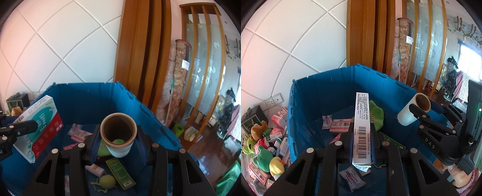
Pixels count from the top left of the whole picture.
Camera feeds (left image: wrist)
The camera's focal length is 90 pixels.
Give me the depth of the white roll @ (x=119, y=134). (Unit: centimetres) 14.8 cm
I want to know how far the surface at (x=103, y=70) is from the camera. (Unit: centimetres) 73.8 cm
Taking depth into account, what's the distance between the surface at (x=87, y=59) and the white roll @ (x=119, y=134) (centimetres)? 68.5 cm
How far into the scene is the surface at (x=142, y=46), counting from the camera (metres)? 0.603 m
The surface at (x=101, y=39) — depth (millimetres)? 612 mm
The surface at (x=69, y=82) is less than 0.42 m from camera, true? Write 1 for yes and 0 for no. 0
